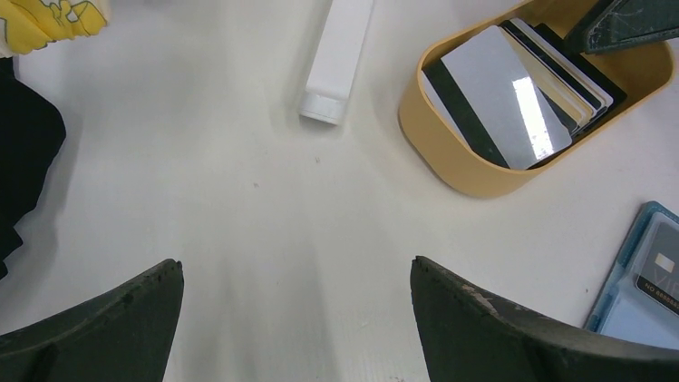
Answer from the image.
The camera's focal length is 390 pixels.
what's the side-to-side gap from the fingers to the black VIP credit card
22.1 centimetres right

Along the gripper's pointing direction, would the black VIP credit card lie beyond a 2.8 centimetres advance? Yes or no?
yes

